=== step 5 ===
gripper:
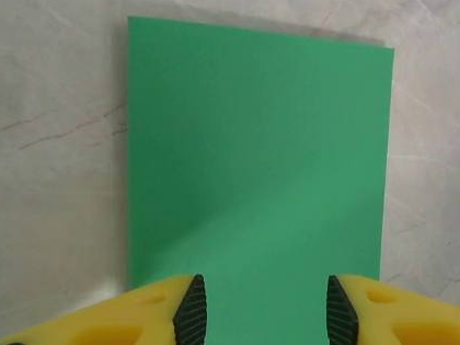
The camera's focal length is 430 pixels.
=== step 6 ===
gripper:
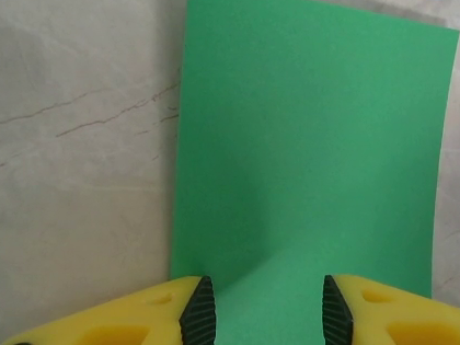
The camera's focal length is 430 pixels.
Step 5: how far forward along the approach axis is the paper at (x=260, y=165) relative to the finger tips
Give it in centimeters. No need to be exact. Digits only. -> 4
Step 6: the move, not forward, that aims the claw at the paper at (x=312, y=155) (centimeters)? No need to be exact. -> right: 1 / up: 2
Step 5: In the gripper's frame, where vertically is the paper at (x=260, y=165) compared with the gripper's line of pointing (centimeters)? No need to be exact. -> up: 1
